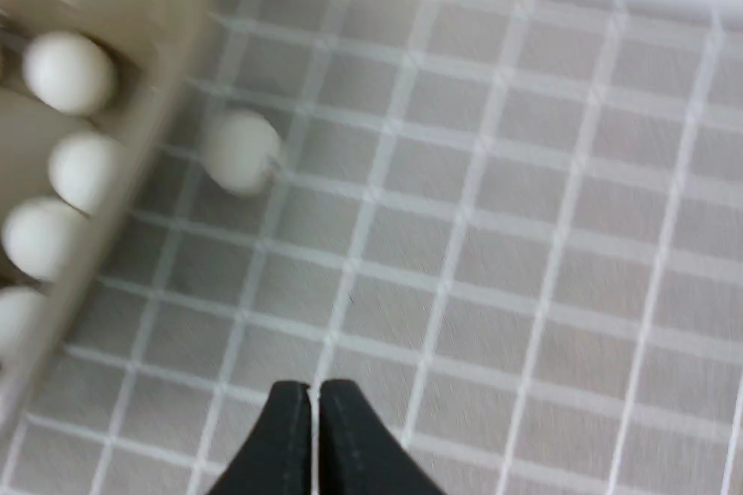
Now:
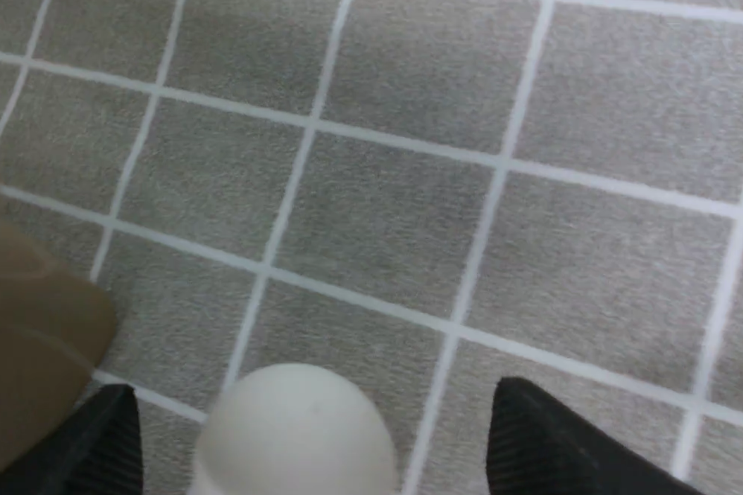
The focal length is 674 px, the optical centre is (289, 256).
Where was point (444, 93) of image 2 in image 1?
[289, 13]
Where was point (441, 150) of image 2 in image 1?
[290, 38]
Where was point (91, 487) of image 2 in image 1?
on the gripper
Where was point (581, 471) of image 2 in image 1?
on the gripper
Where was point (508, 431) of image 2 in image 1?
on the gripper
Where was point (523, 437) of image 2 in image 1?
on the gripper
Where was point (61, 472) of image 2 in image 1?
on the gripper
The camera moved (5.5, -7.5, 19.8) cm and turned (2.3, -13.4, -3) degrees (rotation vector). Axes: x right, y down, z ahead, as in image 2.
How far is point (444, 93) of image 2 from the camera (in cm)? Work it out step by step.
Match in image 1: (289, 13)
Lens distortion: small
With the camera's turn undone = (289, 13) rotated by (-2.3, 13.4, 3) degrees = (461, 41)
Shift in y = 41 - 93 = -52 px
Pixels from centre = 41 - 256 = -215 px
Depth = (focal length · move down - pixels from centre · move ahead) / shift = (674 · (-7.5) - (-215) · 19.8) / (-52) = (-5055 - (-4257)) / (-52) = -798 / (-52) = 15.3 cm
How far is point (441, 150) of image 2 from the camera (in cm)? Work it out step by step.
Match in image 1: (290, 38)
Lens distortion: small
With the camera's turn undone = (290, 38) rotated by (-2.3, 13.4, 3) degrees = (461, 66)
Shift in y = 66 - 150 = -84 px
Pixels from centre = 66 - 256 = -190 px
Depth = (focal length · move down - pixels from centre · move ahead) / shift = (674 · (-7.5) - (-190) · 19.8) / (-84) = (-5055 - (-3762)) / (-84) = -1293 / (-84) = 15.4 cm
